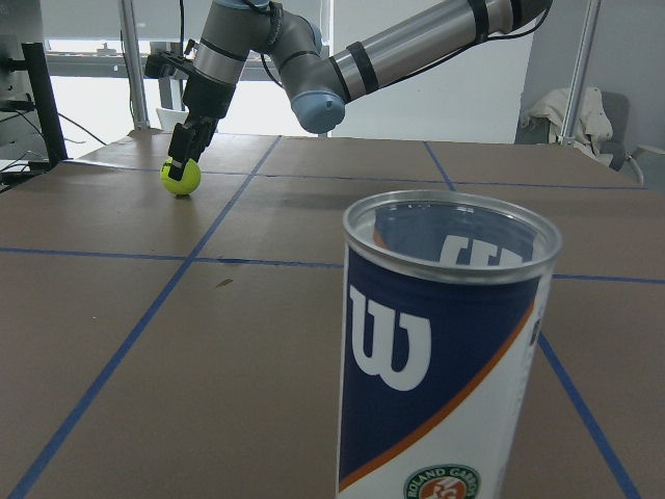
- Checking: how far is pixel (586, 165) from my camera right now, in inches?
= 45.1
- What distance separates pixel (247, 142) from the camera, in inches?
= 49.0
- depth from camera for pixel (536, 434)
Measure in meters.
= 0.369
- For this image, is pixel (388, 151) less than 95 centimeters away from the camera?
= Nope
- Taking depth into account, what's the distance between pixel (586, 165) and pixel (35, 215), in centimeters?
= 114.5
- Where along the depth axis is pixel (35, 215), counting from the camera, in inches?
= 29.2
